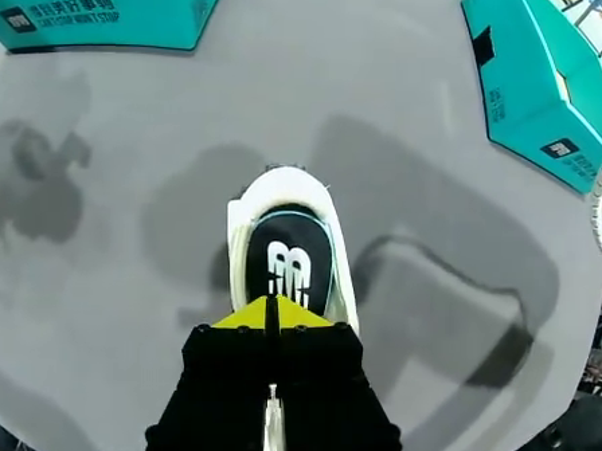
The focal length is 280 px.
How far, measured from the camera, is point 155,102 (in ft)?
0.819

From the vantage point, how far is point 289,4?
0.929 feet

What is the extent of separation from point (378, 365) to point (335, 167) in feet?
0.718

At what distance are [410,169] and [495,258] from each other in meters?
0.176

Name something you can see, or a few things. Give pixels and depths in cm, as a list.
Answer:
- insole (289, 246): 18.5 cm

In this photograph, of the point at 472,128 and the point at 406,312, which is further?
the point at 472,128

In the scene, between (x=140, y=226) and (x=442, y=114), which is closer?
(x=140, y=226)

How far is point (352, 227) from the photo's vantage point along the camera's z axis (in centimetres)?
28.0

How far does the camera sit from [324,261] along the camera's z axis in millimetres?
188

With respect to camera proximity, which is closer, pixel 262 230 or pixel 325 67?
pixel 262 230

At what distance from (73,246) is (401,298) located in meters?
0.350

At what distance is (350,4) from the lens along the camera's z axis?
299mm

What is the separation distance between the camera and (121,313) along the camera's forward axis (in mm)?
233

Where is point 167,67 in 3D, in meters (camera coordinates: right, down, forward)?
(-0.145, -0.172, 0.253)

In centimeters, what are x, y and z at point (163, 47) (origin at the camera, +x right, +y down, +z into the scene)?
(-15.5, -20.2, 25.1)

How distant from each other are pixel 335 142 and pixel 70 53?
365 mm

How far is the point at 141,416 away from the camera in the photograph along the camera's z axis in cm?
22.7

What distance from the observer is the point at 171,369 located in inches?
9.40
